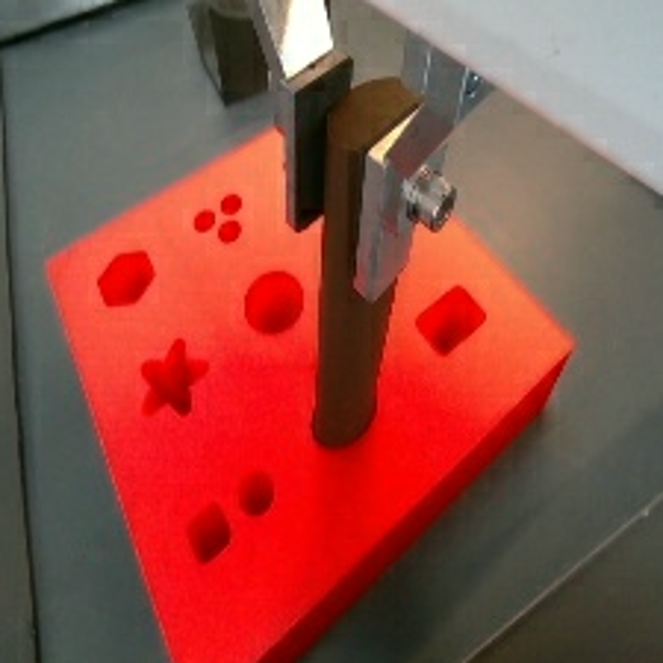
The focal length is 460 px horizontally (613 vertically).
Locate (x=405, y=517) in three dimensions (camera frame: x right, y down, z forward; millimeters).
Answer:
(34, 64, 214)

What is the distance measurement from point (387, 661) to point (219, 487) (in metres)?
0.105

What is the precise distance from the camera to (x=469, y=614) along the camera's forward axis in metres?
0.237

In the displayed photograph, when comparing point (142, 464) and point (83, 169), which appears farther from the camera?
point (83, 169)

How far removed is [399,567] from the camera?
0.248 m

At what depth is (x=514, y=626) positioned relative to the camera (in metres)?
0.233

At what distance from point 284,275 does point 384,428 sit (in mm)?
97

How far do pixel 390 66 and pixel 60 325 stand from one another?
1.188 feet

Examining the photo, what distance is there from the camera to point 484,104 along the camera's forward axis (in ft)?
1.454

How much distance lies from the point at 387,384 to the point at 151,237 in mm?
171

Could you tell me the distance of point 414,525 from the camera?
23.4 cm

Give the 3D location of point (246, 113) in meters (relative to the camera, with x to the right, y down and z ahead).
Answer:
(-0.084, -0.161, 0.449)

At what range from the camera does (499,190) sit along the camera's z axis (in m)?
0.387

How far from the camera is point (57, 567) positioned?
25.0cm

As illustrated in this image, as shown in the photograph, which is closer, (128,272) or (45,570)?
(45,570)

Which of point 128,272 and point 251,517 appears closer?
point 251,517

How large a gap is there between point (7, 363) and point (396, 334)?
0.854ft

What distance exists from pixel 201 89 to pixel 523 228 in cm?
32.9

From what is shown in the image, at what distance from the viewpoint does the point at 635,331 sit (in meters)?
0.317

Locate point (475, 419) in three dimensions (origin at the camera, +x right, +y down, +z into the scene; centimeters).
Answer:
(7.2, 3.3, 23.3)

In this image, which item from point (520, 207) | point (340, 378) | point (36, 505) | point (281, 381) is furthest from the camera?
point (520, 207)

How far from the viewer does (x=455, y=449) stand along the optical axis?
0.226 m

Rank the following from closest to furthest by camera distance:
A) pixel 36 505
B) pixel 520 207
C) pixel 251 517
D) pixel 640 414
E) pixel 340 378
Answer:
pixel 340 378 → pixel 251 517 → pixel 36 505 → pixel 640 414 → pixel 520 207
